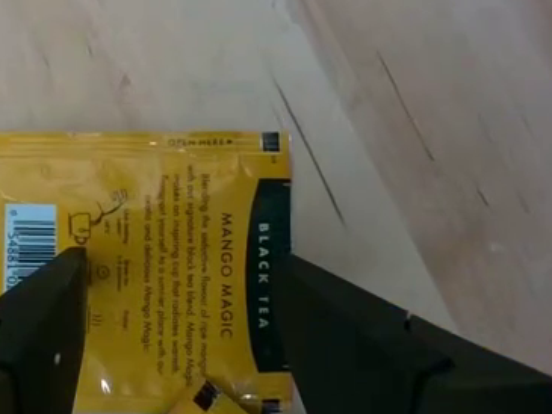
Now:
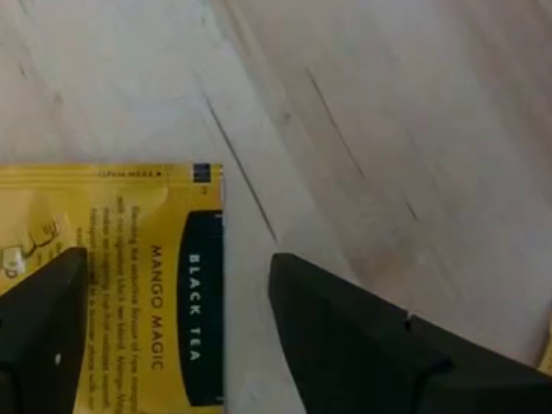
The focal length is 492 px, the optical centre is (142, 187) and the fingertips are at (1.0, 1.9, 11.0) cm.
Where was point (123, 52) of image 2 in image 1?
[192, 32]
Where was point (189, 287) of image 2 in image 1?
[258, 256]
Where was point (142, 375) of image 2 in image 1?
[211, 341]
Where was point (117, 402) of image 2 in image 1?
[186, 367]
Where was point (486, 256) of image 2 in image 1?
out of view
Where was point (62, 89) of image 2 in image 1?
[130, 69]
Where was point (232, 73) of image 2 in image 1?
[301, 55]
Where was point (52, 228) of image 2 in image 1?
[119, 195]
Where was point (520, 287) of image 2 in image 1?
out of view
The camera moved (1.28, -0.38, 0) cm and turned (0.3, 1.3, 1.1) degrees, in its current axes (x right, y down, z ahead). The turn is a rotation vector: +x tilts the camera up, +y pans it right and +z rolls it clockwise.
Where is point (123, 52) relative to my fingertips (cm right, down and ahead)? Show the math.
Match in image 1: (192, 32)
Lens distortion: small
Without the rotation = (192, 32) rotated by (-0.3, -1.3, -1.1) degrees = (178, 34)
Shift in x = 178 - 123 = 55 px
Pixels from centre = 178 - 142 = 36 px
Depth = (focal length * move right - pixels from centre * move ahead) / shift = (492 * 1.28 - 36 * 0) / 55 = (629.76 - 0) / 55 = 629.76 / 55 = 11.5 cm
Right of the camera = (x - centre x) * depth / focal length = (123 - 142) * 11.5 / 492 = -0.4 cm
Down from the camera = (y - centre y) * depth / focal length = (52 - 187) * 11.5 / 492 = -3.2 cm
Offset = (right, down, depth) - fingertips = (-0.4, -3.2, 11.5) - (1.0, 1.9, 11.0) = (-1.4, -5.1, 0.5) cm
Is that point where the fingertips would close? no
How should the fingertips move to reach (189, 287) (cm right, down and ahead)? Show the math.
Match in image 1: (258, 256)
Lens distortion: small
Without the rotation = (258, 256) rotated by (-0.3, -1.3, -1.1) degrees = (248, 256)
Shift in x = 248 - 189 = 59 px
Pixels from centre = 248 - 142 = 106 px
Depth = (focal length * move right - pixels from centre * move ahead) / shift = (492 * 1.28 - 106 * 0) / 59 = (629.76 - 0) / 59 = 629.76 / 59 = 10.7 cm
Right of the camera = (x - centre x) * depth / focal length = (189 - 142) * 10.7 / 492 = 1.0 cm
Down from the camera = (y - centre y) * depth / focal length = (287 - 187) * 10.7 / 492 = 2.2 cm
Offset = (right, down, depth) - fingertips = (1.0, 2.2, 10.7) - (1.0, 1.9, 11.0) = (0.0, 0.3, -0.3) cm
Is that point where the fingertips would close? yes
